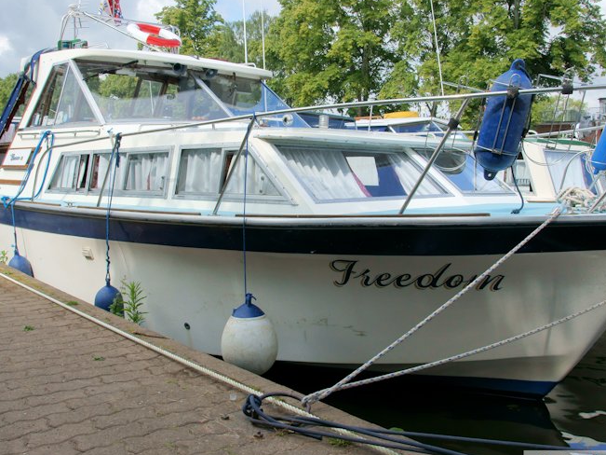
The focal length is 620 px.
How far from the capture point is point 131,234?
5.68 m

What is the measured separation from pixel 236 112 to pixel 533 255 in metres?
4.15

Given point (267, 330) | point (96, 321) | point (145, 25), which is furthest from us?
point (145, 25)

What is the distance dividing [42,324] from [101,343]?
87 cm

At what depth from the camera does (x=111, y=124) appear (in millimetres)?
6868

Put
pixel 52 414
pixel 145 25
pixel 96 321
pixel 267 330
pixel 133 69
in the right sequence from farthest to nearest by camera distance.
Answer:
1. pixel 145 25
2. pixel 133 69
3. pixel 96 321
4. pixel 267 330
5. pixel 52 414

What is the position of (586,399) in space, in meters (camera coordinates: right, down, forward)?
(2.70, 1.63, 5.87)

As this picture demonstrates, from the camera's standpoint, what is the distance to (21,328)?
16.9ft

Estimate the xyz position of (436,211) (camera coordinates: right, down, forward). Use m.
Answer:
(1.12, -0.14, 5.18)

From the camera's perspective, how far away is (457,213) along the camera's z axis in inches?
174

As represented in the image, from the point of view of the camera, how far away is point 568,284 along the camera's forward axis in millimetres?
4480

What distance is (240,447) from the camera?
3.10 meters

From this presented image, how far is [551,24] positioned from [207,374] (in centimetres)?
1980

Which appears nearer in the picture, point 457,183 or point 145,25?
point 457,183

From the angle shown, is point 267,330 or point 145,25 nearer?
point 267,330

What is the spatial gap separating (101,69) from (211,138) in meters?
2.70

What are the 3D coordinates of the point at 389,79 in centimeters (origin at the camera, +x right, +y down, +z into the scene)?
(323, -551, 2278)

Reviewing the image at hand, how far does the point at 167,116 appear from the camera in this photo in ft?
23.4

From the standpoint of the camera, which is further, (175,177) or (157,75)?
(157,75)

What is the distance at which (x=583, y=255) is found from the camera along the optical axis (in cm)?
430

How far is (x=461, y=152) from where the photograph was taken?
256 inches

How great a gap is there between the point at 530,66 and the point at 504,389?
17729 mm

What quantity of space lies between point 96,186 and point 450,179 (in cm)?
375
